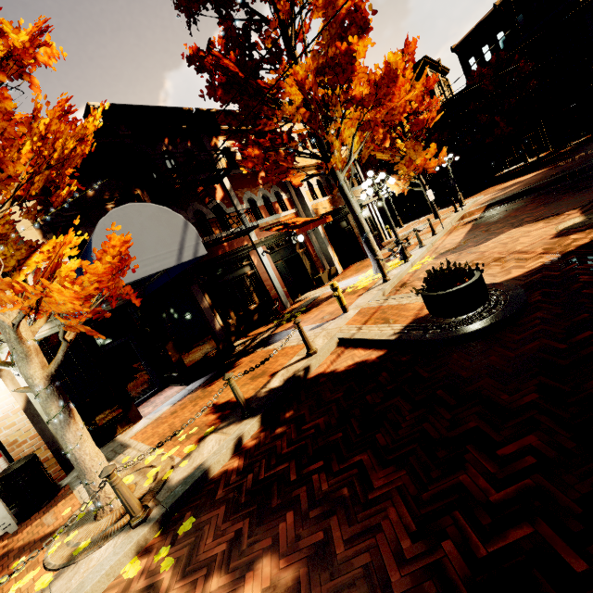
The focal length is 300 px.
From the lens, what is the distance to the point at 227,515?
11.2 ft

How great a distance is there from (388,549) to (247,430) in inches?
116

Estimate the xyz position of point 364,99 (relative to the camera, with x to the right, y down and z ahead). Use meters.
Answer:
(1.95, -5.64, 8.50)

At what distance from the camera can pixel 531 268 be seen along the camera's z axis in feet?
19.5

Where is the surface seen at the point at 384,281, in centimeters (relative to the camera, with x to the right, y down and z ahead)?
(288, -50, 974)

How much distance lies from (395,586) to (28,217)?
22.2 ft

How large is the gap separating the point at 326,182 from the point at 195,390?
1472cm

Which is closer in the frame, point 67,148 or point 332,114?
point 67,148

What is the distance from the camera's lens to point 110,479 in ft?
12.0

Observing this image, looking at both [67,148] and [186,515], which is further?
[67,148]

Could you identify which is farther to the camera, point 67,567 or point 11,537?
point 11,537

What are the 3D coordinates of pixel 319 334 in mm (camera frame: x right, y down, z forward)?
(592, 1003, 7730)

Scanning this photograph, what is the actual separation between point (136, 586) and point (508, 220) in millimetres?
13177

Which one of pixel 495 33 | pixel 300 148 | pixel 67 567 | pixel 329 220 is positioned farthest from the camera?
pixel 495 33

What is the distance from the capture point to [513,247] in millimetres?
7586

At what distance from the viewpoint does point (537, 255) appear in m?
6.41

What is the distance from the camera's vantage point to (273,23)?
8688mm

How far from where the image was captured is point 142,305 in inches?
339

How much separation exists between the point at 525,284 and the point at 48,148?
8.16 m

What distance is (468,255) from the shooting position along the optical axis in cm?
884

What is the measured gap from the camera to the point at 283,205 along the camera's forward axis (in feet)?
51.8

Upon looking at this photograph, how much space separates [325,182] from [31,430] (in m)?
16.8

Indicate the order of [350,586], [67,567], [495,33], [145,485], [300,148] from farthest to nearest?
[495,33], [300,148], [145,485], [67,567], [350,586]
